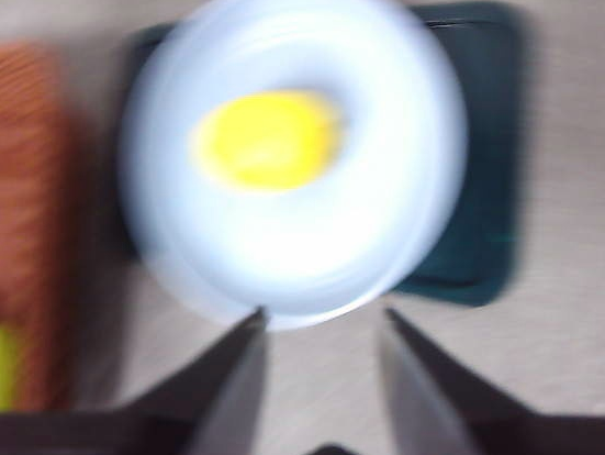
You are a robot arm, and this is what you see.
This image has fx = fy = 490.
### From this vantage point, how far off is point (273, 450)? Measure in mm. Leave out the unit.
303

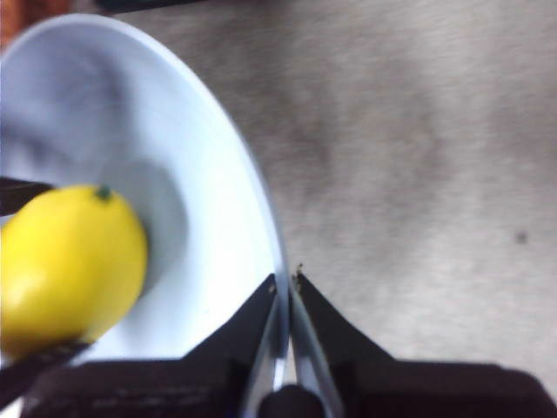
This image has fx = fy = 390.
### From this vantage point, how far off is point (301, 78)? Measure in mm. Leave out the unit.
217

